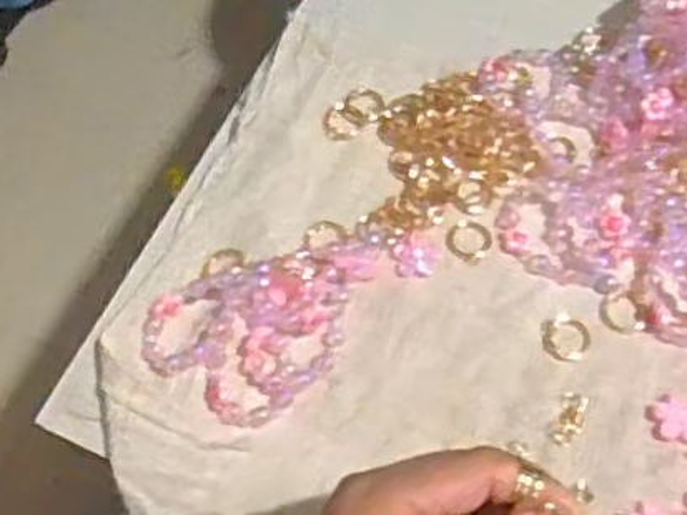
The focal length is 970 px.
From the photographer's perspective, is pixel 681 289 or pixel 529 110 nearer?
pixel 681 289

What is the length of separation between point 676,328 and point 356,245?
6.49 inches

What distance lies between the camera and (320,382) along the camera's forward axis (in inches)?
18.56

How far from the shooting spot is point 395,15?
1.883ft

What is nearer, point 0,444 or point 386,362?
point 386,362

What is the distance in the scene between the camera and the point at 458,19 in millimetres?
576

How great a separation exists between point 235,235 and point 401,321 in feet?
0.323

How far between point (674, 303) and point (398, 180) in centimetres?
15.5

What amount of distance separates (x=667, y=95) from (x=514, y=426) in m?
0.194

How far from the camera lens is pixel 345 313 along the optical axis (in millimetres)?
484

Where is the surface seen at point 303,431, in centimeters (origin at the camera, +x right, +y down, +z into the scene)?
(-1.9, 8.3, 46.5)

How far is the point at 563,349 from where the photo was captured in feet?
1.566

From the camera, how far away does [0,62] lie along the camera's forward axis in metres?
1.225

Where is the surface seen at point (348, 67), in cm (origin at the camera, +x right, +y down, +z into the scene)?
(0.3, -10.9, 55.4)

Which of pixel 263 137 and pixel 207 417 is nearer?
pixel 207 417

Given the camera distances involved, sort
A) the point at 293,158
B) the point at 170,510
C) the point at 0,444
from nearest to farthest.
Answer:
the point at 170,510 < the point at 293,158 < the point at 0,444

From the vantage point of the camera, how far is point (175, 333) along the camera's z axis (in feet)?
1.593

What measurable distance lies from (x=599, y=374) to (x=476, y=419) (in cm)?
6.5

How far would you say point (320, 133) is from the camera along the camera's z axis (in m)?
0.534

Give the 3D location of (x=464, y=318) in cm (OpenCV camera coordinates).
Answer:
(6.1, 3.1, 48.7)

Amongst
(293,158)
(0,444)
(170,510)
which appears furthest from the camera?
(0,444)

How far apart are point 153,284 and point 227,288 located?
0.126 ft

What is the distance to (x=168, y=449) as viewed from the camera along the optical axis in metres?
0.456
